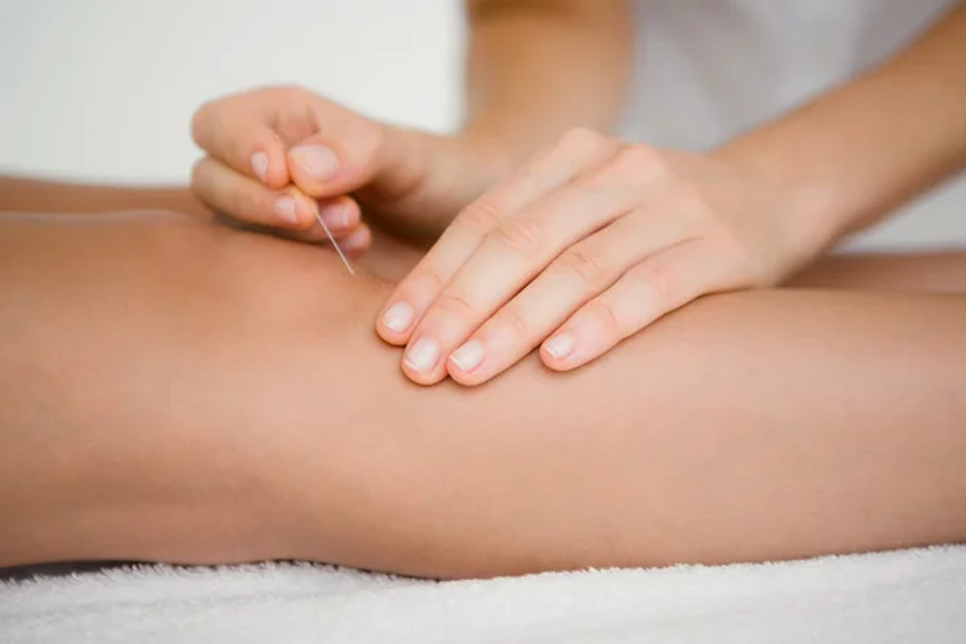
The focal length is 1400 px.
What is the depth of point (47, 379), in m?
0.36
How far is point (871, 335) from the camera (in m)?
0.37
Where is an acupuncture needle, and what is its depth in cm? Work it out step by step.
Position in the image: (335, 243)
Endpoints: (316, 211), (353, 274)
Size in the image = sqrt((353 - 316)^2 + (274 - 211)^2) = 73 px
Physical size ≈ 2.1 cm
Depth = focal length * physical size / size in the image = 1400 * 2.1 / 73 = 40.3 cm
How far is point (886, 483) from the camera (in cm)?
36.4
